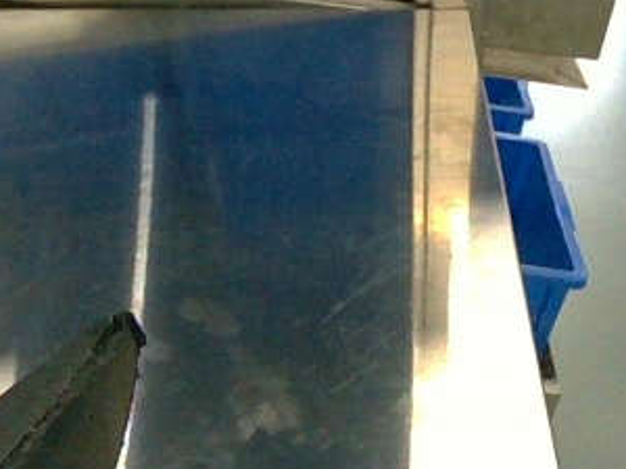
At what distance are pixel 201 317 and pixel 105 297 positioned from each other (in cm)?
5.4

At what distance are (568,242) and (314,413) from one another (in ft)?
2.605

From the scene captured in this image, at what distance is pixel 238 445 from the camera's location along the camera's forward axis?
358 mm

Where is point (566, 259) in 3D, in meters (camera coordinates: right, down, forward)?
(0.333, 0.033, 1.083)

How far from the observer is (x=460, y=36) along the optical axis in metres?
0.683

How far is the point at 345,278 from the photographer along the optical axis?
0.442 metres

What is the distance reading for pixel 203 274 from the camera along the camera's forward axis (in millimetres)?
450

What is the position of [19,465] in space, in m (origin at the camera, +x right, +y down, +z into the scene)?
(-0.027, 0.022, 0.084)

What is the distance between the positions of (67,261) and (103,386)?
380 mm

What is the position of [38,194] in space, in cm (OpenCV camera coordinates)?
(-16.3, -2.5, 51.9)

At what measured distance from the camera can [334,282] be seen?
17.30 inches

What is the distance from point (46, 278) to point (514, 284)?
0.243 m

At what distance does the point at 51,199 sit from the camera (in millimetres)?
514

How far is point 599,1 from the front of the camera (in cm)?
76.3

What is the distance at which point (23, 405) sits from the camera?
0.089m

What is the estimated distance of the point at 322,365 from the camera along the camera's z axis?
392mm
